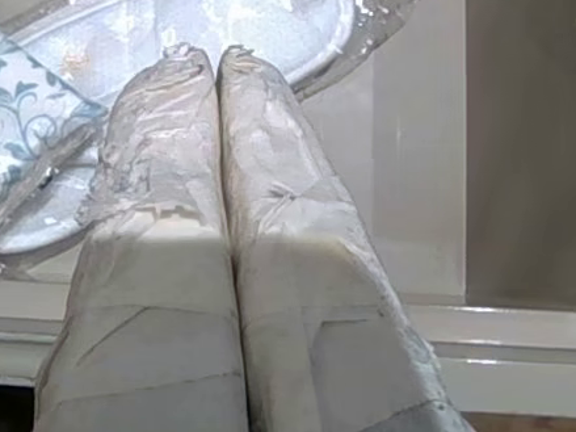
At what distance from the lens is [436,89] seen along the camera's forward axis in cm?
52.7

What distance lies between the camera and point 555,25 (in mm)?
420

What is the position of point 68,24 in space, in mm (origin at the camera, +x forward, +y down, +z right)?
(463, -109, -126)

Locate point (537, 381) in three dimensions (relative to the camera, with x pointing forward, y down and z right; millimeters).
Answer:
(341, 60, 90)

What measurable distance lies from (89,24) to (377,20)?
0.171 metres

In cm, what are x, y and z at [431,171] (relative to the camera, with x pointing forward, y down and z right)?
(52.3, -2.8, 8.2)

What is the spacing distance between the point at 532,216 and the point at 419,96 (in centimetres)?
11.4

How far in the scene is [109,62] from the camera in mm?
457

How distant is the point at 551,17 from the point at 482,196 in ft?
0.383

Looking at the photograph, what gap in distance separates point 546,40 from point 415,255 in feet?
0.487

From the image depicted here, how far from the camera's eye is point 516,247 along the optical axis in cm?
46.2

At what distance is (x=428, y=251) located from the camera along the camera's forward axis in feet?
1.704

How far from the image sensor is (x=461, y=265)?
0.523m

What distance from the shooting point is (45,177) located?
405 millimetres

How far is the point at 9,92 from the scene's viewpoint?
404mm

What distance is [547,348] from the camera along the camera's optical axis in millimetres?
375
